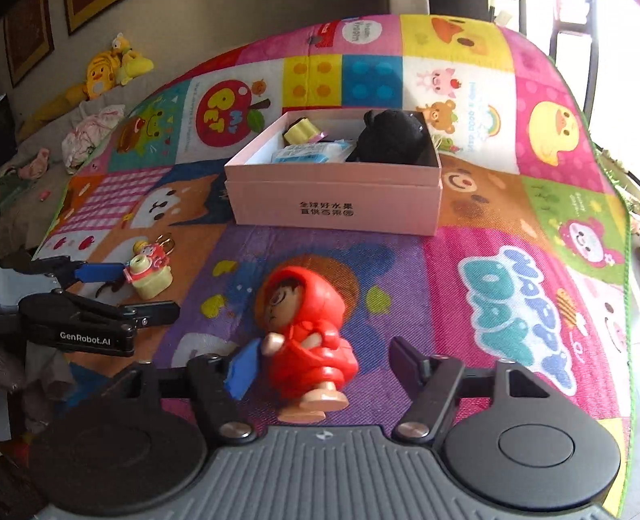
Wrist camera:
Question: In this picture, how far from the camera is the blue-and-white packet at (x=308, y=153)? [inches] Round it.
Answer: I'd say 12in.

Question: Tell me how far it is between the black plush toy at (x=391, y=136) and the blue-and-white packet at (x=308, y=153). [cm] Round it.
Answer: I'd say 9cm.

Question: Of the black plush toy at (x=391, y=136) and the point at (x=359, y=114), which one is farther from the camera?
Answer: The farther one is the point at (x=359, y=114).

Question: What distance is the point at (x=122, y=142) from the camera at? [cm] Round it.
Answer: Roughly 51cm.

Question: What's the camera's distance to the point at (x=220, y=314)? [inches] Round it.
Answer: Depth: 9in.

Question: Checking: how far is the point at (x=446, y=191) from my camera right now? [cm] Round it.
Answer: Roughly 32cm from the viewpoint.

